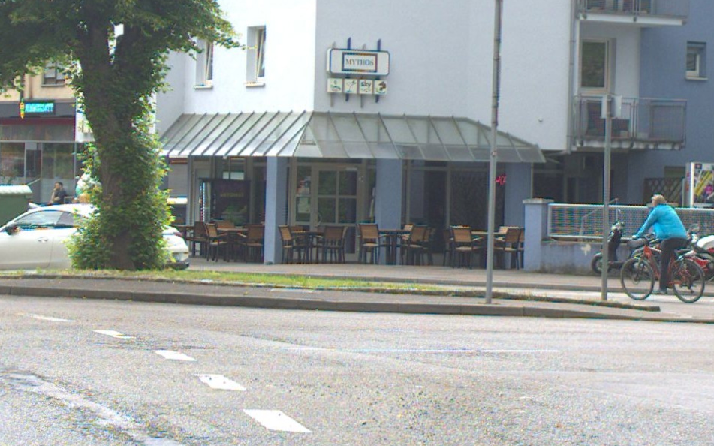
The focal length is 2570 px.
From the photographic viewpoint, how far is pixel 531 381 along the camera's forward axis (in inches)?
804

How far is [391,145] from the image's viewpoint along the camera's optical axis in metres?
56.3

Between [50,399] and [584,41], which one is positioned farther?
[584,41]

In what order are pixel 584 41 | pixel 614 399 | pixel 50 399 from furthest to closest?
pixel 584 41
pixel 614 399
pixel 50 399

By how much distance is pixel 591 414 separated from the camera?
1767 centimetres

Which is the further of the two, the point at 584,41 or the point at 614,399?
the point at 584,41

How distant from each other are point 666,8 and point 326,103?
358 inches

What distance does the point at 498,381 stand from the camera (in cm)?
2029

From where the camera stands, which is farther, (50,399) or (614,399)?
(614,399)

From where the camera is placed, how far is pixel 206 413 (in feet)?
54.4

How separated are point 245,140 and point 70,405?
41756 mm

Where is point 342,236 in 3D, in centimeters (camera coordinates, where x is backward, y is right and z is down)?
(-6154, -35, 31)

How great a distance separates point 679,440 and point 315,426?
226 cm

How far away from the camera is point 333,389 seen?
62.0 feet

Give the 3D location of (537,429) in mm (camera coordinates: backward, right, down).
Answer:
(-16320, 1142, 1298)

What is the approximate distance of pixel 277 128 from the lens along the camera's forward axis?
58356 mm

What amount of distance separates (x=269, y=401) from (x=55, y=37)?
69.7 ft

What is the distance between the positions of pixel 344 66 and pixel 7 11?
1941cm

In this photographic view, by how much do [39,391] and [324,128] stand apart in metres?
38.4

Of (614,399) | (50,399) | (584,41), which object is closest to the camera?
(50,399)

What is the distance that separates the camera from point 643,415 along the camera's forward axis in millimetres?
17823

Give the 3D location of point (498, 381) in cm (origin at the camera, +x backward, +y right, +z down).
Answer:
(-2058, 113, 126)

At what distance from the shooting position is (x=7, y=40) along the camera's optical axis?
38.1 meters
